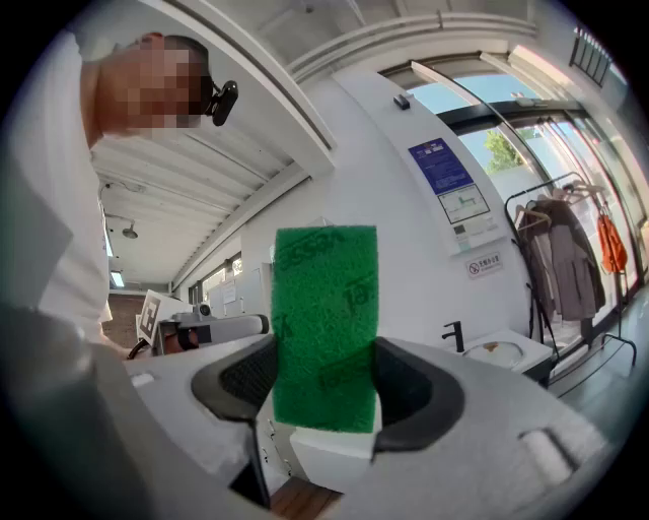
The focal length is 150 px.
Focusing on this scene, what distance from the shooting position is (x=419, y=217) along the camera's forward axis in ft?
3.06

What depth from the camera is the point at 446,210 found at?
81.3cm

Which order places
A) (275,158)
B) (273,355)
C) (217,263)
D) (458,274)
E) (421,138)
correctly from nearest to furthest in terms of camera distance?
(273,355) → (458,274) → (421,138) → (275,158) → (217,263)

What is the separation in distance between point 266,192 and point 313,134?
809 millimetres

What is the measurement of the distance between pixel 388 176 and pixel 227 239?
2.25m

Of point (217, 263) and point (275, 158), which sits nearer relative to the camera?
point (275, 158)

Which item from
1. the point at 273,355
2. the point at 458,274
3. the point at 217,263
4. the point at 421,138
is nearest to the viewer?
the point at 273,355

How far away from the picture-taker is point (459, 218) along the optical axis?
2.510 ft

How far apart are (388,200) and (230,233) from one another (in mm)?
2060

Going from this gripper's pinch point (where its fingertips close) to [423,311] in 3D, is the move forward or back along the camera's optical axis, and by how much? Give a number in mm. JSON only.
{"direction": "forward", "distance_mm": 747}

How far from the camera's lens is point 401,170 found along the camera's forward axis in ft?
3.34

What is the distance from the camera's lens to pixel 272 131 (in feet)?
2.73

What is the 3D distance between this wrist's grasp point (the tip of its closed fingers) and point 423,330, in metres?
1.04

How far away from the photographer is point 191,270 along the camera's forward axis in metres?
2.79

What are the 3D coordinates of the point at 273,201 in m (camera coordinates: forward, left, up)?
(1.663, 0.620, 0.684)

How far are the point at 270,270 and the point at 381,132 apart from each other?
1.53 metres

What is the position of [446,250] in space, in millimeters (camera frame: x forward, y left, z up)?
(829, -766, 64)

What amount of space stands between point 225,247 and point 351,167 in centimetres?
210.8

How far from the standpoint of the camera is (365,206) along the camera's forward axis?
1129 millimetres

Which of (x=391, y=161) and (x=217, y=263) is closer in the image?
(x=391, y=161)

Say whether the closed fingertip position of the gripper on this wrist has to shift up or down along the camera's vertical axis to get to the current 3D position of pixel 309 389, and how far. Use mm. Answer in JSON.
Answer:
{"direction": "down", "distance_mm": 25}

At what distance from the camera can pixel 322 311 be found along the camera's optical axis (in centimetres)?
8.5

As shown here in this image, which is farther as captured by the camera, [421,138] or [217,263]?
[217,263]

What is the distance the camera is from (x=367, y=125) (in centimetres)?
119.8

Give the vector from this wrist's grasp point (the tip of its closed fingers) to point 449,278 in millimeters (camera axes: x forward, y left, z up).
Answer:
(696, -777, -62)

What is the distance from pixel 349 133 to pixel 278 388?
1844 millimetres

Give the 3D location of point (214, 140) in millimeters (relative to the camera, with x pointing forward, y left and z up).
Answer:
(935, 964, 1030)
